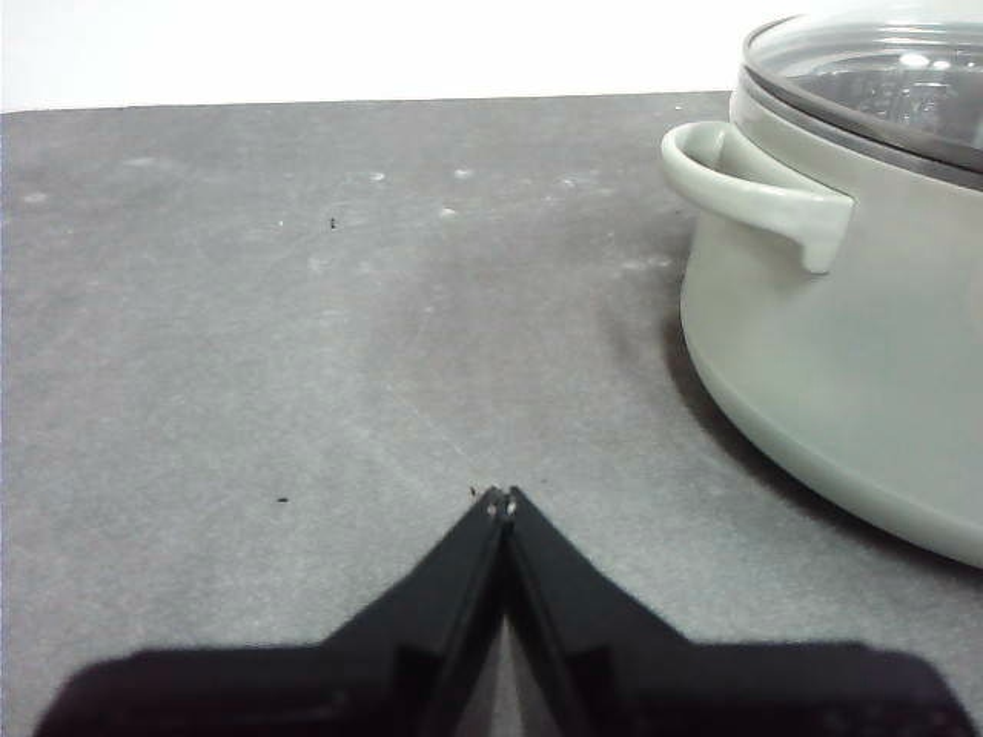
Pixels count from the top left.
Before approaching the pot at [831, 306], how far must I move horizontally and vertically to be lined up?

Roughly 4.0 inches to the right and 0.6 inches up.

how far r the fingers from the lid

Close to 12.2 inches.

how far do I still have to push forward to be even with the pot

It's 3.7 inches.

